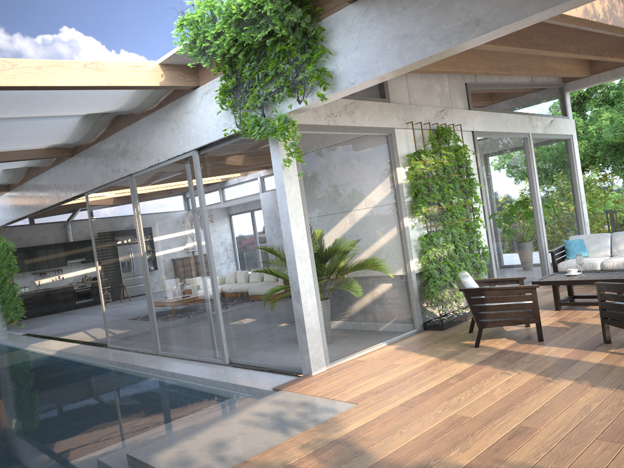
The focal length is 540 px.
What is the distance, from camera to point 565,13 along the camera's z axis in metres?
5.35

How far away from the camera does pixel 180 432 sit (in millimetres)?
4484

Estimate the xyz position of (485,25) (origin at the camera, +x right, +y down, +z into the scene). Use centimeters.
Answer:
(124, -148, 385)

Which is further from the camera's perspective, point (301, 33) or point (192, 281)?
point (192, 281)

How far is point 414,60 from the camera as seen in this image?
430 centimetres

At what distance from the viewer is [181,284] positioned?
7381 mm

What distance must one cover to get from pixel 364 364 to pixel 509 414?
211 centimetres

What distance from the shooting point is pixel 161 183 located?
24.5 ft

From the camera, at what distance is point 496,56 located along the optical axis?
801 cm

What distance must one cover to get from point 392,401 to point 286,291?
1894 millimetres

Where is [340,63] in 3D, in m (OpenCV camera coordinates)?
(0.26, -1.53, 4.86)

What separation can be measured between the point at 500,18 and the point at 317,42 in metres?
1.77

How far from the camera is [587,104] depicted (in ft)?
59.4

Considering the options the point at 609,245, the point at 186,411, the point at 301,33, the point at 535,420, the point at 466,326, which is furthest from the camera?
the point at 609,245

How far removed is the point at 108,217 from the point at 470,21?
678 centimetres

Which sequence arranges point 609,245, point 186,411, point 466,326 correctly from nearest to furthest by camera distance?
point 186,411
point 466,326
point 609,245

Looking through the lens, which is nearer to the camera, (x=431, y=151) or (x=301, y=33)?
(x=301, y=33)

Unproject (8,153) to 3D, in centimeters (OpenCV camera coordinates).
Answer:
(-498, -132, 888)

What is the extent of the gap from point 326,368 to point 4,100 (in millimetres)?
4548

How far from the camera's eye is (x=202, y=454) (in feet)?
13.0

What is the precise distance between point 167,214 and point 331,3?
3.81 meters

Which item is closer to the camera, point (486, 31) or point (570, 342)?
point (486, 31)

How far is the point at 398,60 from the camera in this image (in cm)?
441
